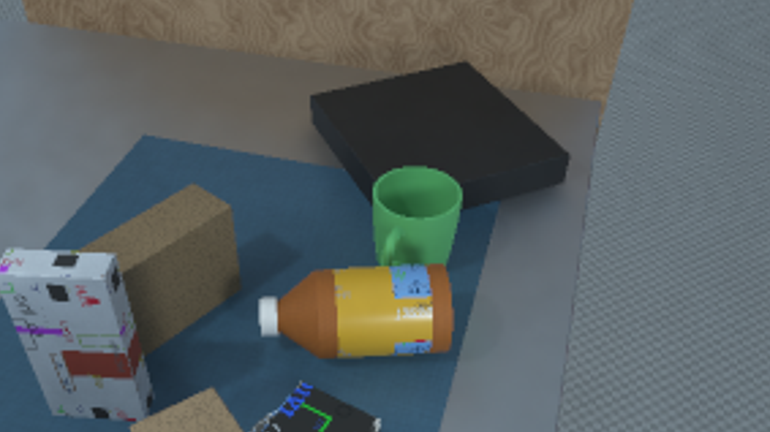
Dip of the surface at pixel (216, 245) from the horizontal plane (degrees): 90
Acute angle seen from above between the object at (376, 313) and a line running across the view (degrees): 7
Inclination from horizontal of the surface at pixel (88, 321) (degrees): 90
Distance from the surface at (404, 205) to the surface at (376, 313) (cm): 16.6
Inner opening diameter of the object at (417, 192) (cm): 6.9
